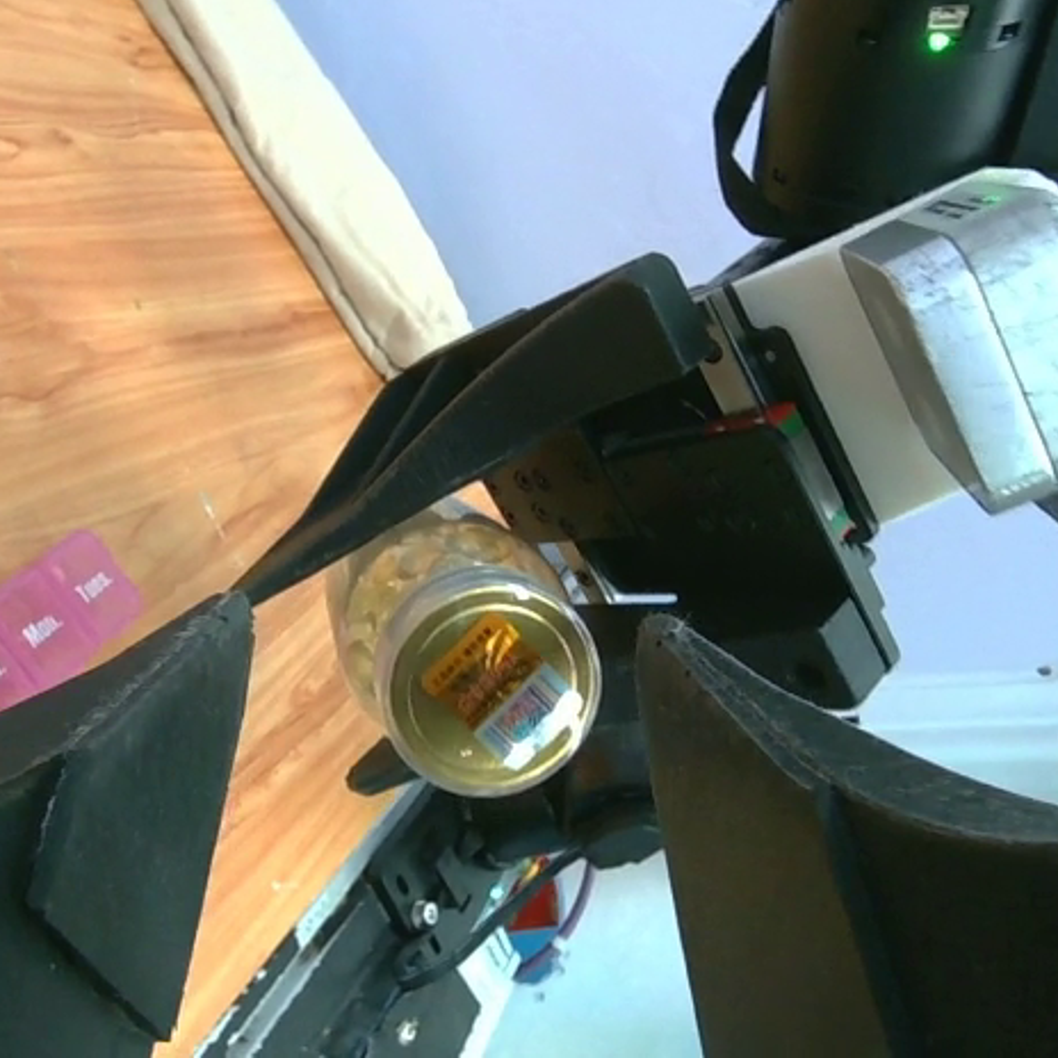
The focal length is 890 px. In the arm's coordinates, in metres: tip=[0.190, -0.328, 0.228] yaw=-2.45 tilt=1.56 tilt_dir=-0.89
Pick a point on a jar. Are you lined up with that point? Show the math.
Jar: at (464, 646)
Spot straight below the gripper: (429, 633)
Offset right in the image ≈ 0.006 m
Offset up in the image ≈ 0.000 m
Image right, in the arm's axes = (cos(yaw), sin(yaw)) = (cos(-2.45), sin(-2.45)) = (-0.770, -0.638)
Image up, in the arm's axes = (-sin(yaw), cos(yaw)) = (0.638, -0.770)
Move = offset right * image right + offset up * image up = 0.006 * (-0.770, -0.638) + 0.000 * (0.638, -0.770) = (-0.005, -0.004) m
Target = tip + move = (0.190, -0.328) + (-0.005, -0.004) = (0.185, -0.332) m
Length of the move = sqrt((-0.005)^2 + (-0.004)^2) = 0.006 m
Lined up (within 0.02 m)? 0.006 < 0.02, so yes
